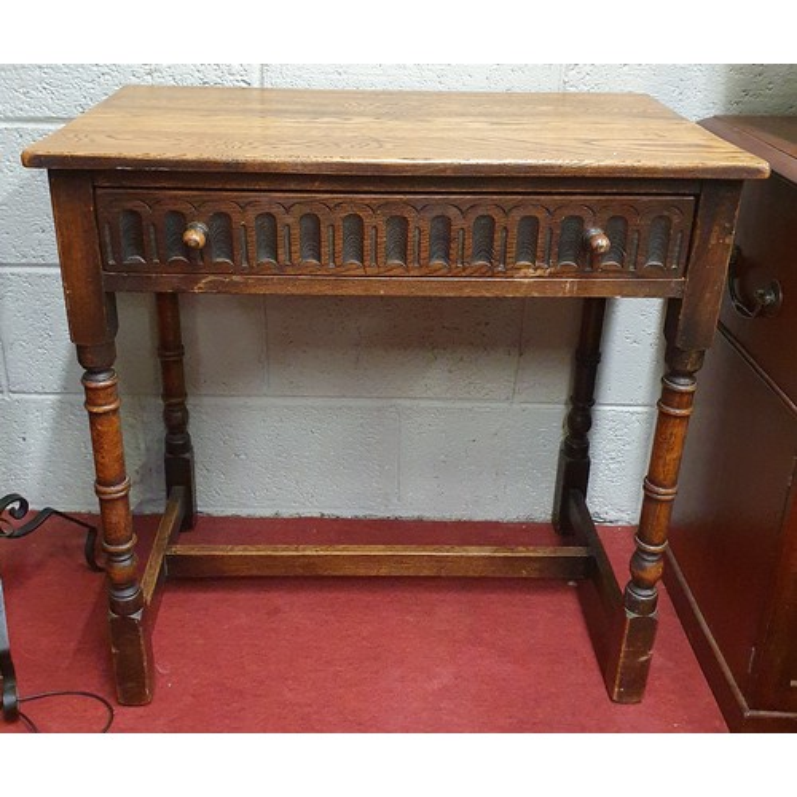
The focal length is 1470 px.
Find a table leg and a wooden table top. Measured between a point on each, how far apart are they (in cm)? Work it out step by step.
Table leg: at (654, 530), depth ≈ 172.4 cm
Wooden table top: at (392, 137), depth ≈ 160.0 cm
Difference across the image ≈ 53.4 cm
Depth difference = 172.4 − 160.0 = 12.4 cm
Total distance = √(difference across the image² + depth difference²) = √(53.4² + 12.4²) = 54.8 cm
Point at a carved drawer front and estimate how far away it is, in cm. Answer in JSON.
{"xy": [394, 236], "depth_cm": 157.3}
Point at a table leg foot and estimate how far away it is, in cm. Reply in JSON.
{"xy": [131, 659], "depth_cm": 175.9}
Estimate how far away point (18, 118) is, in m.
1.928
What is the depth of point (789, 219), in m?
1.650
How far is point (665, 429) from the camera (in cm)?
167.3
